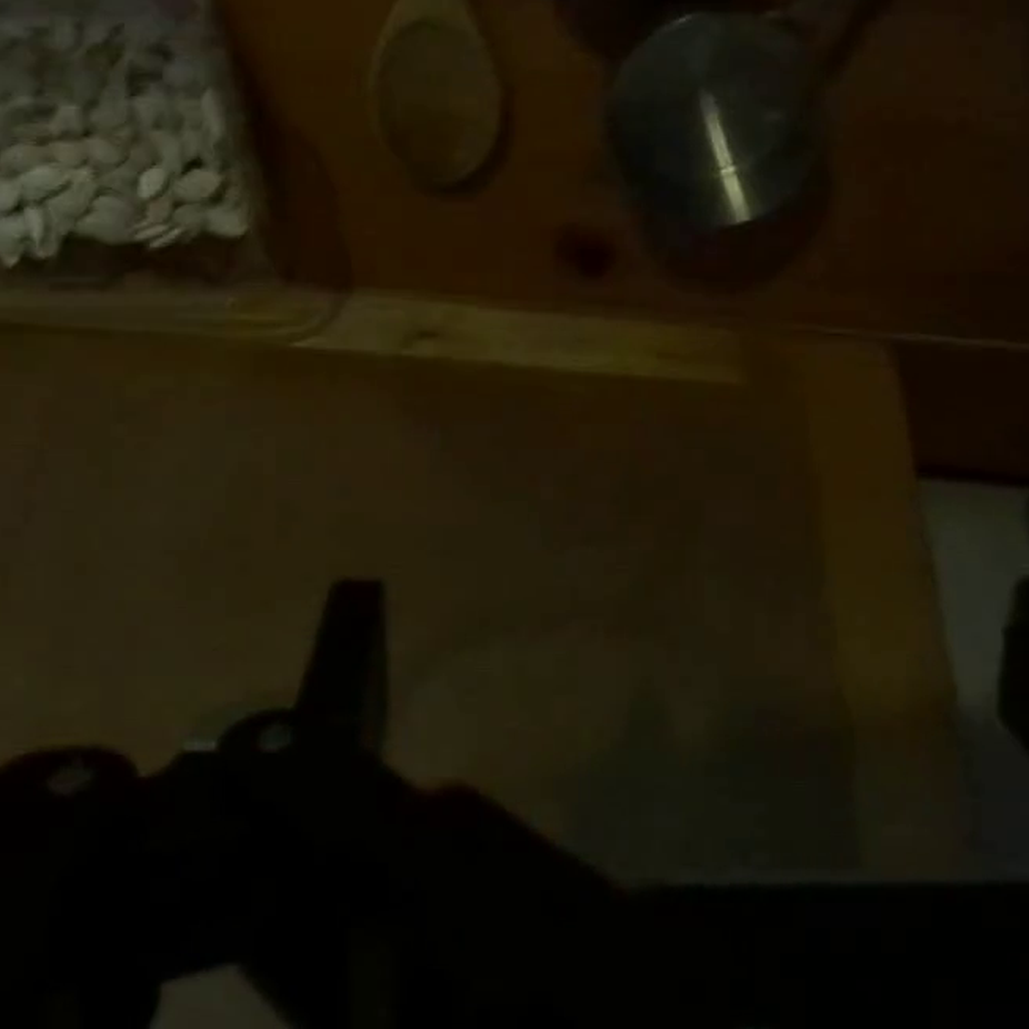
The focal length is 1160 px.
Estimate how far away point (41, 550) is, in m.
0.443
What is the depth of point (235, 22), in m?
0.470
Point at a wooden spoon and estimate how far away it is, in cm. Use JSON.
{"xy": [435, 76], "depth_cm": 47.5}
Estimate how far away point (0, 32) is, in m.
0.452
